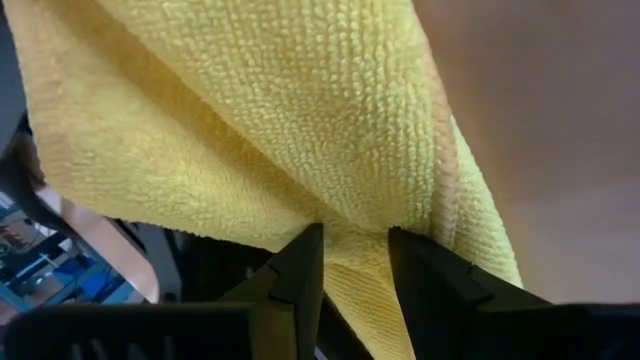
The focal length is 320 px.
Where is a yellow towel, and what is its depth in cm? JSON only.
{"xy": [241, 118], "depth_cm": 8.7}
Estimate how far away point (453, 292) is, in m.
0.064
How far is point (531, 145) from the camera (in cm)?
8.0
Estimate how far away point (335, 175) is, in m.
0.092
